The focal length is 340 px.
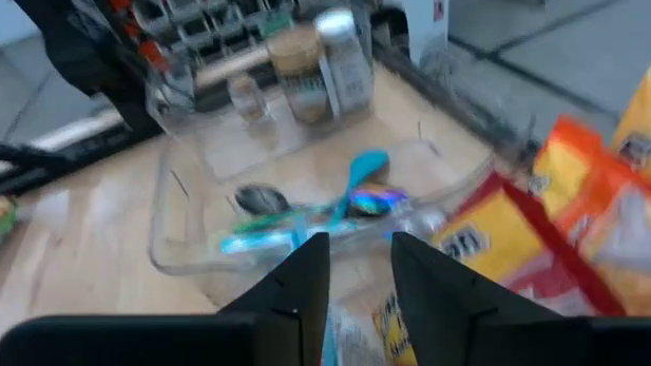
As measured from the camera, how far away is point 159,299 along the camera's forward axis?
0.31m

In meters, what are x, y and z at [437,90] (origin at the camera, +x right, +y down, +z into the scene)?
(0.133, -0.110, 0.405)

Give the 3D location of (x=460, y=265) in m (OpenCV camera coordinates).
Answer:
(0.031, 0.019, 0.079)

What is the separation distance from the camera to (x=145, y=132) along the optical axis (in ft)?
1.73

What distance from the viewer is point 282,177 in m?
0.39

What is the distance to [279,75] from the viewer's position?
374mm

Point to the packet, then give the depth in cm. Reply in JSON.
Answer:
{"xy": [515, 237], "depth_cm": 15.5}

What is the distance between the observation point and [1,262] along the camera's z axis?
0.41 meters

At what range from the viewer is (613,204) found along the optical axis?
0.493 feet

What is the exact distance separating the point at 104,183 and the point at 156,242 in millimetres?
182

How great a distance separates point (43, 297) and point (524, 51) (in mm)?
2297

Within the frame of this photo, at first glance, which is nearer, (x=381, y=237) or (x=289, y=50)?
(x=381, y=237)

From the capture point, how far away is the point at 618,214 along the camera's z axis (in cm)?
14.7

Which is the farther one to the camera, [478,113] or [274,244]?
[478,113]

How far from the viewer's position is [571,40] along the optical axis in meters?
1.88

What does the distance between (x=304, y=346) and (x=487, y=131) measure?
0.34 m

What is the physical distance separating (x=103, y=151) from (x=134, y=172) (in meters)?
0.09

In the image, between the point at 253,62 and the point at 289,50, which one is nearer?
the point at 289,50
